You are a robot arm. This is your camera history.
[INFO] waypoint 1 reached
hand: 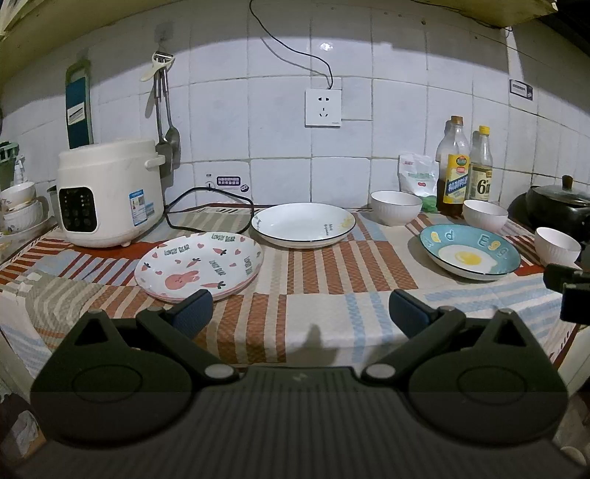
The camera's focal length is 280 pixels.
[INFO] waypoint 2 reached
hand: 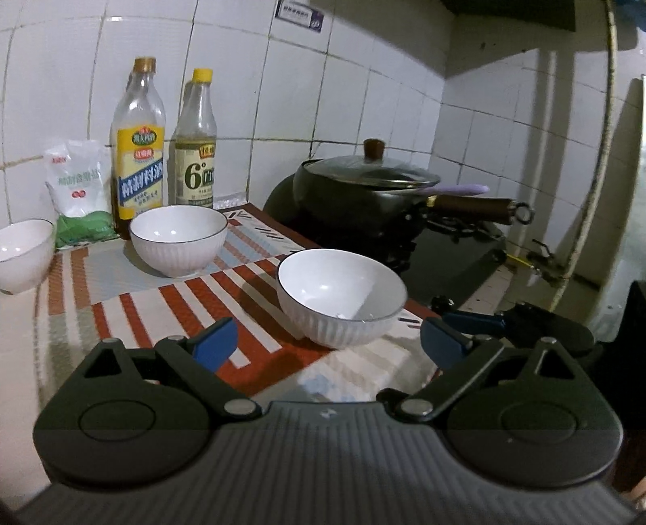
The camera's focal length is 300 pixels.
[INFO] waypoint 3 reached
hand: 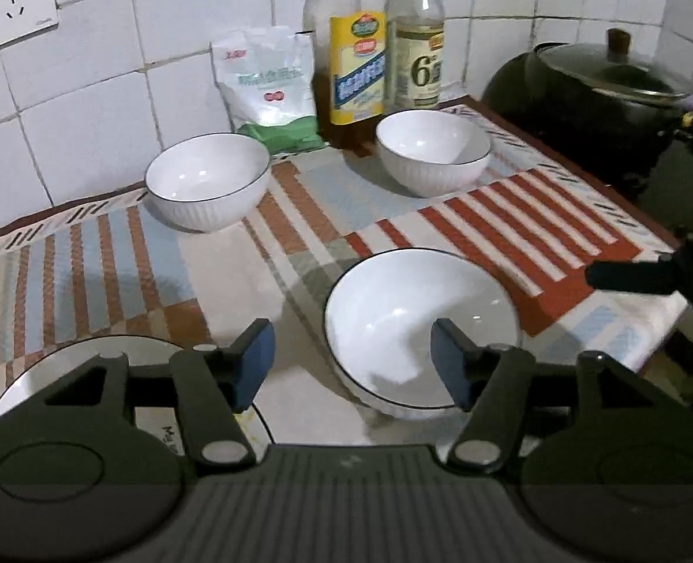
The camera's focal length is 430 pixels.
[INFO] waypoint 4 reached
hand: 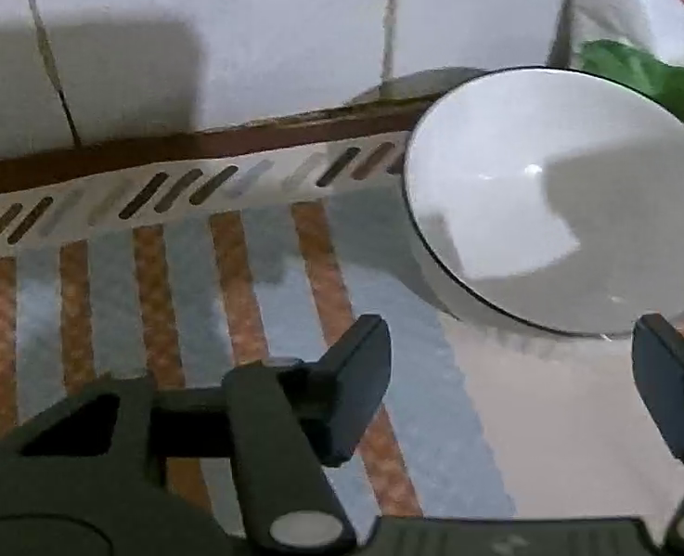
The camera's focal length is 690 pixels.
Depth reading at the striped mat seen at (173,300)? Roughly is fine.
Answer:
26 cm
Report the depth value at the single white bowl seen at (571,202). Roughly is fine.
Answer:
27 cm
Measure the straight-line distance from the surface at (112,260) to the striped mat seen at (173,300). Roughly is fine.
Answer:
3 cm
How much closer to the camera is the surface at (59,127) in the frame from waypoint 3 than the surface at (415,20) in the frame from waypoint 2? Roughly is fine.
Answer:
32 cm
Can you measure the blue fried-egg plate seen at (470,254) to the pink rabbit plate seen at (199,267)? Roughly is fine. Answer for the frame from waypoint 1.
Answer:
47 cm
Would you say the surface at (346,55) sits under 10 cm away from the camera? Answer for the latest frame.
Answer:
nope
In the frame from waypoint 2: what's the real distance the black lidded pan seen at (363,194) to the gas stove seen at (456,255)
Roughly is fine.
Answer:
34 cm
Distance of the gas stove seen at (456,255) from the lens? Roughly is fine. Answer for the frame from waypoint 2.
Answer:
66 cm
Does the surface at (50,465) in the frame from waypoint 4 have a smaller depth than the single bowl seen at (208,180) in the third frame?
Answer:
yep
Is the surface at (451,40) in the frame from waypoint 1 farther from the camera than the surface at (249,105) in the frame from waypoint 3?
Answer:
yep
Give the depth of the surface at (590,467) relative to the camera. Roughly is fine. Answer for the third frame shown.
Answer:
5 cm
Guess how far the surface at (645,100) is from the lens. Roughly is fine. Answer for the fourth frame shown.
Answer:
24 cm
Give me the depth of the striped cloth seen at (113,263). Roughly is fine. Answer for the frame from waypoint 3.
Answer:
36 cm
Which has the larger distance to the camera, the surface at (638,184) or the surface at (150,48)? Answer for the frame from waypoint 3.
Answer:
the surface at (638,184)
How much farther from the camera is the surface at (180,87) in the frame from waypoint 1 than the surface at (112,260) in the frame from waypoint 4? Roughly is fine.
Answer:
32 cm
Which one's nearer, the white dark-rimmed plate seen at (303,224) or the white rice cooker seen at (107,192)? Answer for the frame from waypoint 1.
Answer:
the white rice cooker
